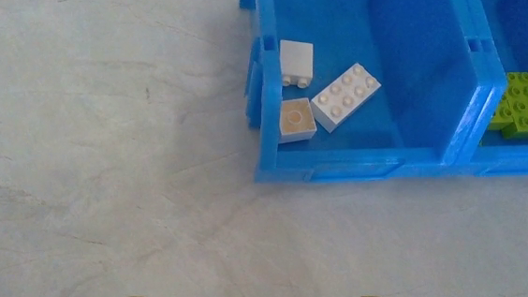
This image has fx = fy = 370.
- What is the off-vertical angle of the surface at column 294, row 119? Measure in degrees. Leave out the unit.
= 87
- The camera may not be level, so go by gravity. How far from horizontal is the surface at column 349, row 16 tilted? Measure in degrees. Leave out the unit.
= 0
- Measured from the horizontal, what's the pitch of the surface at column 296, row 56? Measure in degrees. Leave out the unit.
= 1
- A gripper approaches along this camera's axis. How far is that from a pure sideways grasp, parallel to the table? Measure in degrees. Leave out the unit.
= 65
